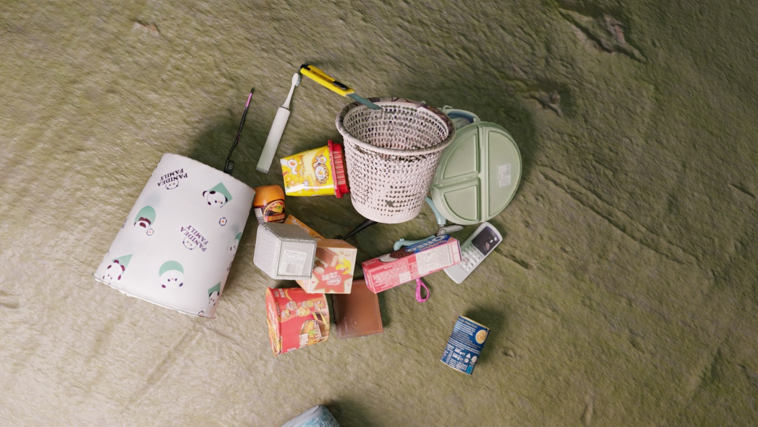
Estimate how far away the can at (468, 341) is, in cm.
117.6
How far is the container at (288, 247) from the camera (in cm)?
102.3
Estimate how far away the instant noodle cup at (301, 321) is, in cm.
109.0
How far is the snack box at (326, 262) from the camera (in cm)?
108.5
